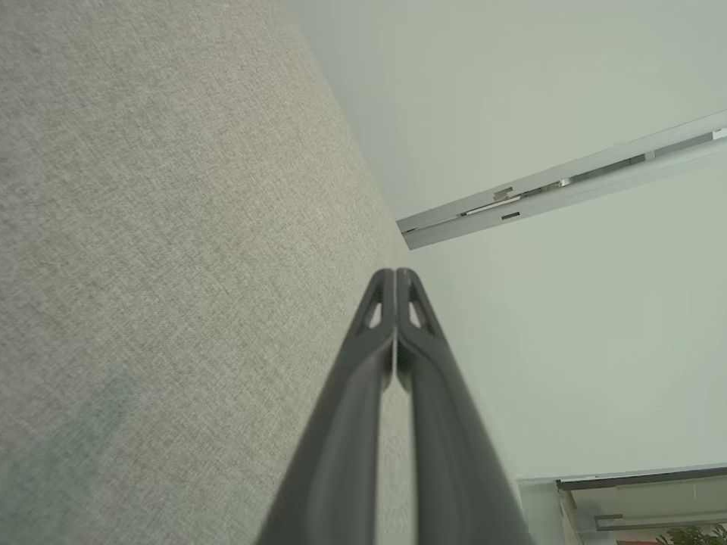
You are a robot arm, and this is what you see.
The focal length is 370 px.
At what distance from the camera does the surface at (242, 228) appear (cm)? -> 21.4
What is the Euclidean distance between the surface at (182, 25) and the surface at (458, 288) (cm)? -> 73.1
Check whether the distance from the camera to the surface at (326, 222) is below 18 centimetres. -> No
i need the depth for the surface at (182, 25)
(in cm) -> 21.5
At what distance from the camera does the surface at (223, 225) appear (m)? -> 0.203
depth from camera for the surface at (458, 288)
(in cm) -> 84.0
